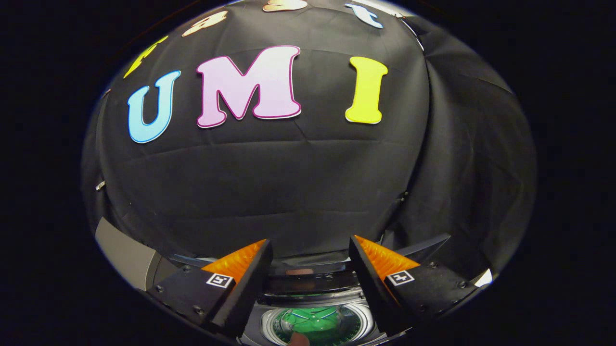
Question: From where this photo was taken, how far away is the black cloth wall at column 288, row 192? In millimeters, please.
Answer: From the viewpoint of this photo, the black cloth wall at column 288, row 192 is 645 millimeters away.

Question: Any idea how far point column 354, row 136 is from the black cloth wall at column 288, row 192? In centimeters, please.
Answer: The distance from point column 354, row 136 to the black cloth wall at column 288, row 192 is 37.0 centimeters.

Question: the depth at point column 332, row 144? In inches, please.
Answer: In camera coordinates, point column 332, row 144 has a depth of 23.0 inches.

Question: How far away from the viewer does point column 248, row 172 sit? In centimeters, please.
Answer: Point column 248, row 172 lies at roughly 56.8 centimeters from the camera.

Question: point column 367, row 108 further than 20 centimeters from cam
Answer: Yep.

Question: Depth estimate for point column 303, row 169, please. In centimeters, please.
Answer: Point column 303, row 169 sits 61.1 centimeters from the camera.

